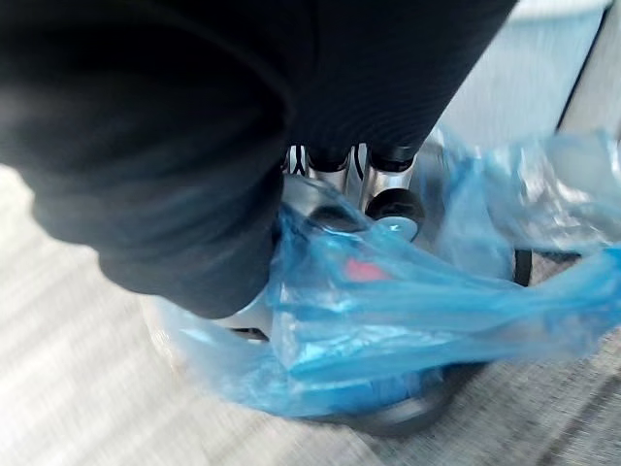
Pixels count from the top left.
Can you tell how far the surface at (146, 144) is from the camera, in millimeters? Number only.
46
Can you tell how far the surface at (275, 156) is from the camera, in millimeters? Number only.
65
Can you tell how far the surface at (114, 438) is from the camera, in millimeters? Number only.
430
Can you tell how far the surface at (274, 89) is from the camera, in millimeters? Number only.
50
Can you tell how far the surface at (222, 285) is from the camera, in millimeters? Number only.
88
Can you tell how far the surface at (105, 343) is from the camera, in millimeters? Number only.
540
